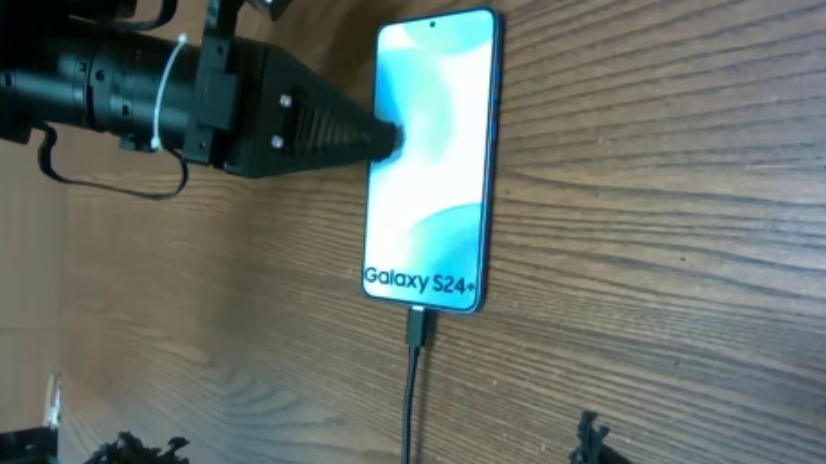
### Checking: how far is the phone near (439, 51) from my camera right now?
It's roughly 318 millimetres from the lens.

